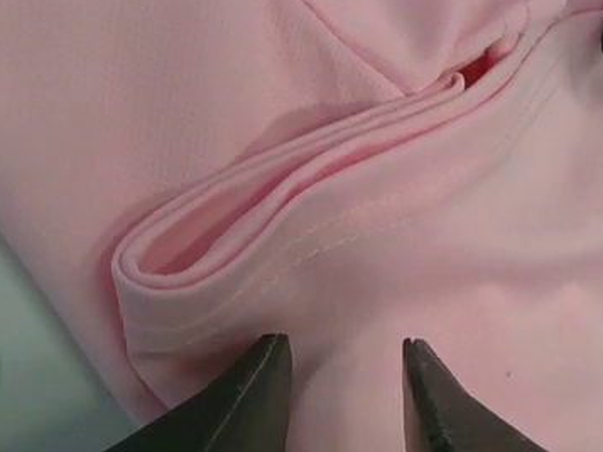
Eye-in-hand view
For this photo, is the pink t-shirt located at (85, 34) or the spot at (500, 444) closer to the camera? spot at (500, 444)
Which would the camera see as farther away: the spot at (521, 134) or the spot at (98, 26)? spot at (521, 134)
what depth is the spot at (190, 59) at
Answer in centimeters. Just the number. 14.4
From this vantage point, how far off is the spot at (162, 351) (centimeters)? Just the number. 13.8
